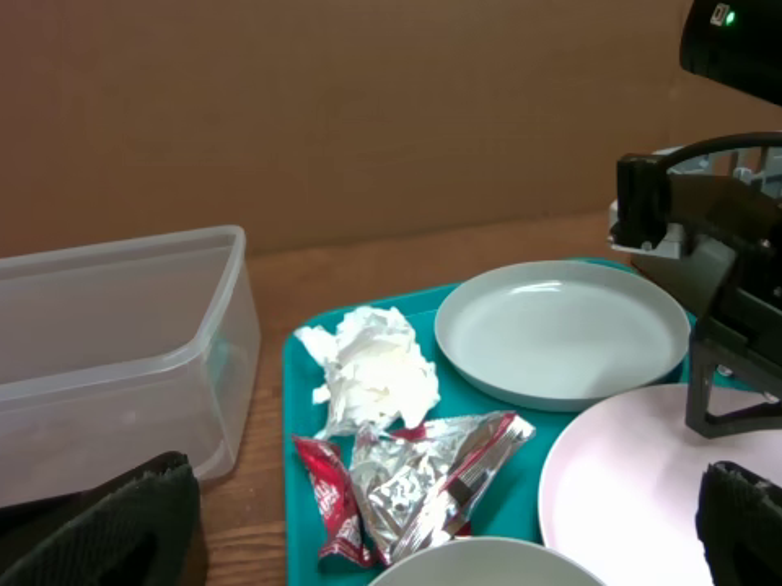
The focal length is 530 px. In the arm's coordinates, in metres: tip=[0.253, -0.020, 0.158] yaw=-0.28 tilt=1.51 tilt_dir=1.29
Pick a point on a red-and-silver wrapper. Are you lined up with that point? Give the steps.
Red-and-silver wrapper: pixel (424, 469)
Where the gripper would land, going straight down: below the image
Gap right in the image ≈ -0.023 m
Gap up in the image ≈ 0.129 m
Image right, in the arm's axes = (cos(yaw), sin(yaw)) = (cos(-0.28), sin(-0.28)) = (0.961, -0.276)
Image up, in the arm's axes = (-sin(yaw), cos(yaw)) = (0.276, 0.961)
Move = gap right × image right + gap up × image up = -0.023 × (0.961, -0.276) + 0.129 × (0.276, 0.961) = (0.014, 0.130) m
Goal = tip + move = (0.253, -0.020) + (0.014, 0.130) = (0.267, 0.110) m
Distance to move = √(0.014² + 0.130²) = 0.131 m
Lined up (within 0.02 m)? 0.131 ≥ 0.02, so no
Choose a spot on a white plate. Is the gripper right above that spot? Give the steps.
White plate: pixel (562, 331)
Where the gripper would land, going straight down: below the image
Gap right in the image ≈ 0.077 m
Gap up in the image ≈ 0.284 m
Image right, in the arm's axes = (cos(yaw), sin(yaw)) = (cos(-0.28), sin(-0.28)) = (0.961, -0.276)
Image up, in the arm's axes = (-sin(yaw), cos(yaw)) = (0.276, 0.961)
Move = gap right × image right + gap up × image up = 0.077 × (0.961, -0.276) + 0.284 × (0.276, 0.961) = (0.152, 0.252) m
Goal = tip + move = (0.253, -0.020) + (0.152, 0.252) = (0.405, 0.232) m
Distance to move = √(0.152² + 0.252²) = 0.294 m
Lined up (within 0.02 m)? 0.294 ≥ 0.02, so no
